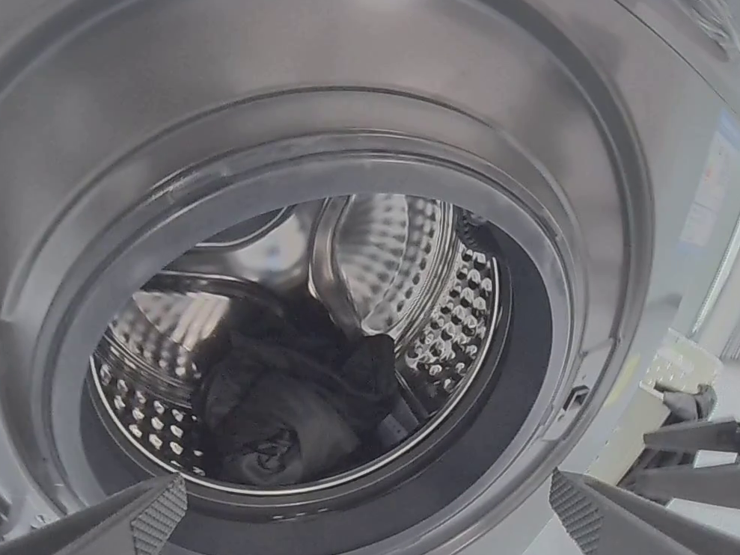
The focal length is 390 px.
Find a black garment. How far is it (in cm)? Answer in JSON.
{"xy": [292, 398], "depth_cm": 40.3}
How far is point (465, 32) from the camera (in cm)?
13.0
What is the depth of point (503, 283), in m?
0.29
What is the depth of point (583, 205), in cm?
19.4
